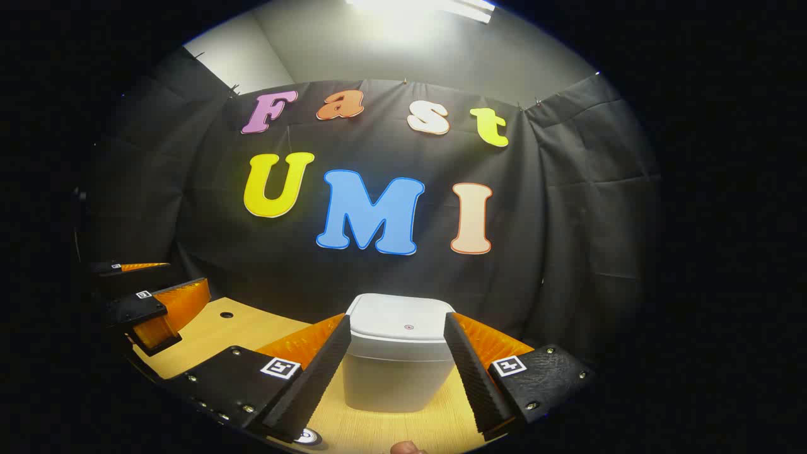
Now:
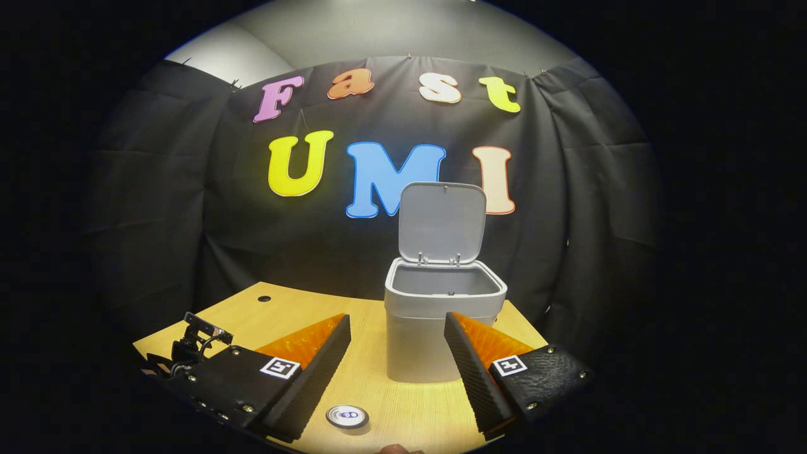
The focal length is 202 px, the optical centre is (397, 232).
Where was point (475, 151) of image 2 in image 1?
[456, 187]
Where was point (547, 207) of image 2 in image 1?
[524, 246]
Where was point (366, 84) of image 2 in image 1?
[356, 108]
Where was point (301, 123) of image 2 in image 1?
[285, 141]
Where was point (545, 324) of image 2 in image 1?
hidden
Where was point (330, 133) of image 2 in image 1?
[311, 156]
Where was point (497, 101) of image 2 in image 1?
[485, 135]
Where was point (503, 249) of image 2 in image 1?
[474, 288]
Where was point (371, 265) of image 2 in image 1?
[336, 296]
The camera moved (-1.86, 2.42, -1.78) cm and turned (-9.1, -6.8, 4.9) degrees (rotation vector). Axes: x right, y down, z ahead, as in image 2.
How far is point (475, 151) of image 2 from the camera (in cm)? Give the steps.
In image 1: (456, 187)
Lens distortion: too large to triangulate
Depth: about 64.1 cm
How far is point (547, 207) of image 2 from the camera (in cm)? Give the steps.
In image 1: (524, 246)
Lens distortion: too large to triangulate
Depth: about 65.0 cm
